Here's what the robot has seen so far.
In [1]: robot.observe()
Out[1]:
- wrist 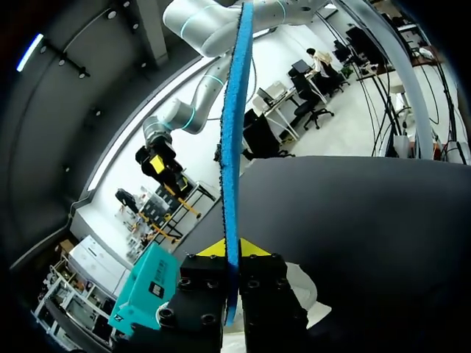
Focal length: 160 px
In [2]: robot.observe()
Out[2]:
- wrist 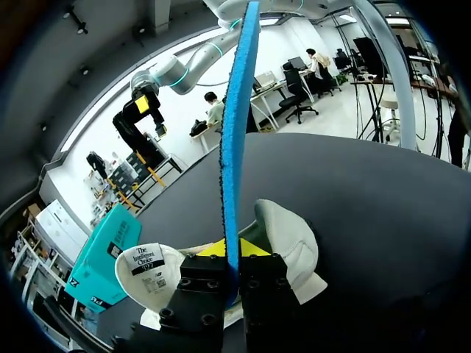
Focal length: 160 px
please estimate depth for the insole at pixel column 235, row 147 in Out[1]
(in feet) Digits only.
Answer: 0.2
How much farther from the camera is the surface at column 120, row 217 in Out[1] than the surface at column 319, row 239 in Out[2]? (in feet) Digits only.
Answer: 8.8
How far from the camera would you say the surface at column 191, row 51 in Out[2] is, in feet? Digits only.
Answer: 7.9
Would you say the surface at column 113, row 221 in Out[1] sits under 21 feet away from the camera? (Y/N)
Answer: Y.
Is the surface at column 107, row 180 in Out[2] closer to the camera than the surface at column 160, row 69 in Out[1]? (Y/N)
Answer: Y.
